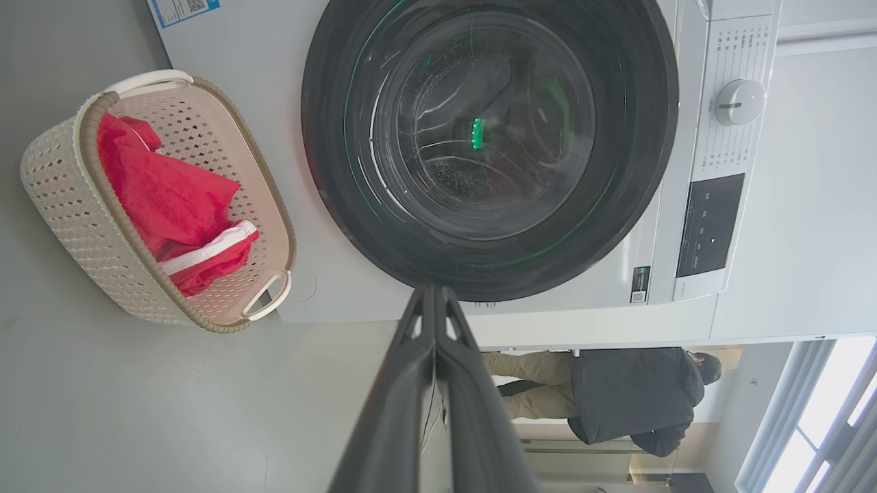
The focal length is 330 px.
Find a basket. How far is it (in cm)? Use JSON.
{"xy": [196, 146], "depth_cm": 42.0}
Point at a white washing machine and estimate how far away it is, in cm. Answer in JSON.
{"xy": [516, 165], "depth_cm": 47.4}
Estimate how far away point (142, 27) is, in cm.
42.0
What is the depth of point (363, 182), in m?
0.46
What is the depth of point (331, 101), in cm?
41.0
